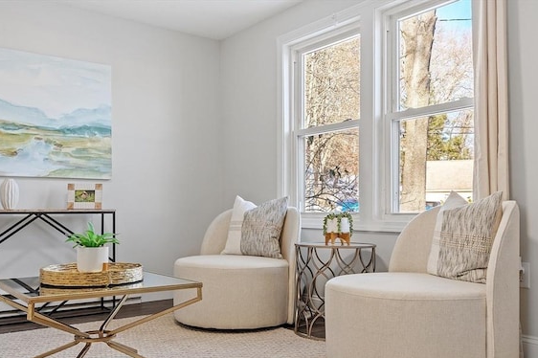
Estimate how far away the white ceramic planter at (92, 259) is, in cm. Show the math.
Endpoints: (76, 258), (109, 258)
Actual size ≈ 13.6 cm
Apparent size = 109 - 76 = 33 px
Focal length ≈ 530 px
Distance = focal length · actual size / apparent size = 530 · 13.6 / 33 = 218.4 cm
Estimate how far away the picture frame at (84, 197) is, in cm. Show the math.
Endpoints: (67, 196), (102, 196)
Actual size ≈ 27.3 cm
Apparent size = 102 - 67 = 35 px
Distance = focal length · actual size / apparent size = 530 · 27.3 / 35 = 413.4 cm
